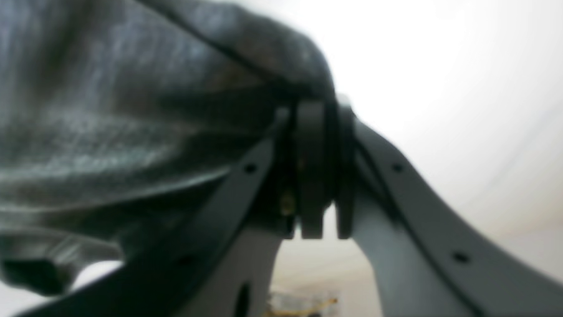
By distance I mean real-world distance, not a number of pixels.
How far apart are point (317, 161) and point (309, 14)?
449 mm

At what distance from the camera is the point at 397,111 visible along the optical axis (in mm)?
656

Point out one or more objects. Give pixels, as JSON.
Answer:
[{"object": "T-shirt", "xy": [81, 117]}]

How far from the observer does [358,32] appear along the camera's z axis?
20.27 inches

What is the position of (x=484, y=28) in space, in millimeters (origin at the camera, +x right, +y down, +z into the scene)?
(332, -213, 511)

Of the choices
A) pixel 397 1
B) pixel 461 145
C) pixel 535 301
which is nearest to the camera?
pixel 535 301

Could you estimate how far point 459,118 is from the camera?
685mm

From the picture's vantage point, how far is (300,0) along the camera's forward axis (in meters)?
0.48

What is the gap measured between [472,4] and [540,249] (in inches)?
50.40

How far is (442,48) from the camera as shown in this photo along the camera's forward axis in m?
0.54

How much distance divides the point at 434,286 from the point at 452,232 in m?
0.01

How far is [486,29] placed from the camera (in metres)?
0.51

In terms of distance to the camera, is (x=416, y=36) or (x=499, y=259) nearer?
(x=499, y=259)

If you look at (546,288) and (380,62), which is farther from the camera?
(380,62)

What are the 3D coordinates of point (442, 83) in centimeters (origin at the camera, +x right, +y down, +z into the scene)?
(30.1, -14.0, 60.0)

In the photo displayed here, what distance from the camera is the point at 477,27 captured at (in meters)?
0.51

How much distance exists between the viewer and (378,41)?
1.730 ft
